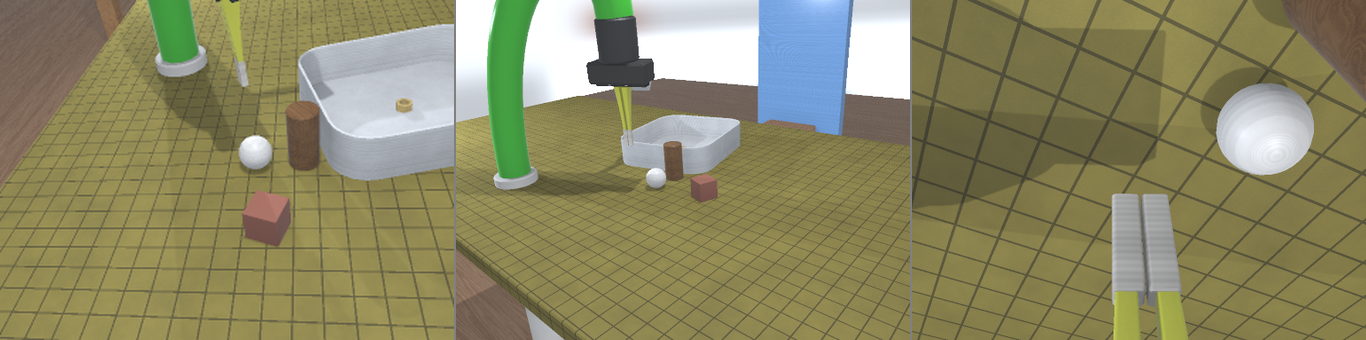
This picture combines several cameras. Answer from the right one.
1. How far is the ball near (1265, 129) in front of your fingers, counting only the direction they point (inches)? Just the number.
1.8
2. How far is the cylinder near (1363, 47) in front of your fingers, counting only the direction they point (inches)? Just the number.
0.6
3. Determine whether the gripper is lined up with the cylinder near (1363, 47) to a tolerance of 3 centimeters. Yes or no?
no
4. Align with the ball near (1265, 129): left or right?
right
